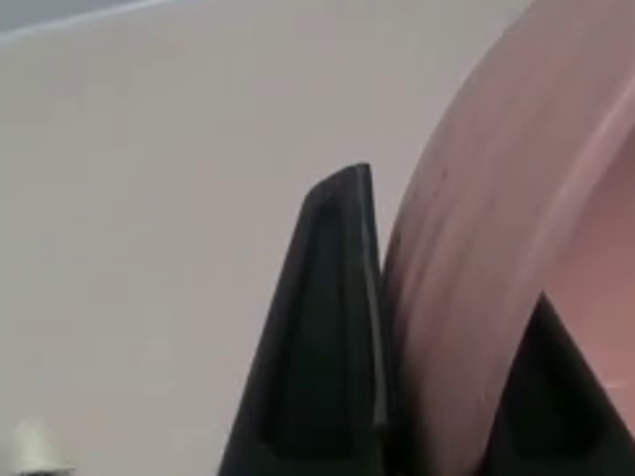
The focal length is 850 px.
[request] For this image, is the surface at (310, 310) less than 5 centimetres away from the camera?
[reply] No.
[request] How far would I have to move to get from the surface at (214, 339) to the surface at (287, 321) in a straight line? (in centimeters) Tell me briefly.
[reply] The distance of the surface at (214, 339) from the surface at (287, 321) is about 38.7 centimetres.
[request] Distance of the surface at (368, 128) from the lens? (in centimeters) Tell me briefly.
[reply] The estimated depth of the surface at (368, 128) from the camera is 63.1 centimetres.
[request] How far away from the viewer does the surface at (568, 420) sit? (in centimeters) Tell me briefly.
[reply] The estimated depth of the surface at (568, 420) from the camera is 7.9 centimetres.
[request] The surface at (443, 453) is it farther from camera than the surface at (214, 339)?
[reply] No.
